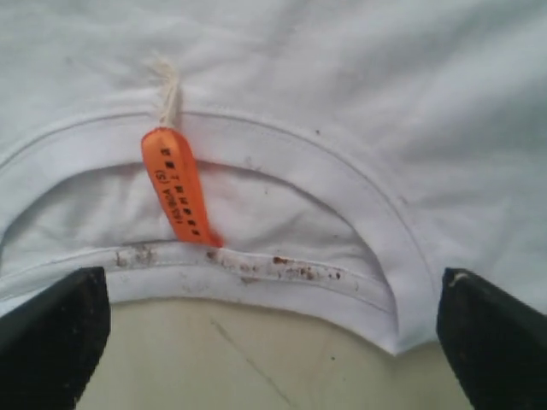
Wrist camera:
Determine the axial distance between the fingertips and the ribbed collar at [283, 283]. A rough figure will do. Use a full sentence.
Moving straight along its axis, the tool tip reaches the level of the ribbed collar at [283, 283] after 0.04 m.
